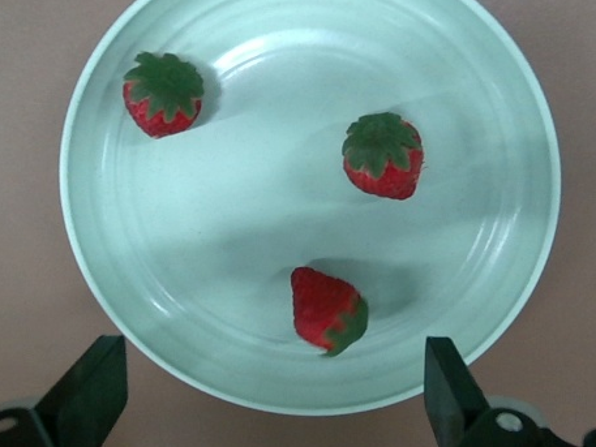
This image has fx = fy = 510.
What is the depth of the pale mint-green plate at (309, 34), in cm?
20.0
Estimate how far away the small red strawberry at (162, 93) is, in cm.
19.7
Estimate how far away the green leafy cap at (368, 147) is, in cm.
20.1
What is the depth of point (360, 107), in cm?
21.1
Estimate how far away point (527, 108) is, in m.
0.192
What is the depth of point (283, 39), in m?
0.205
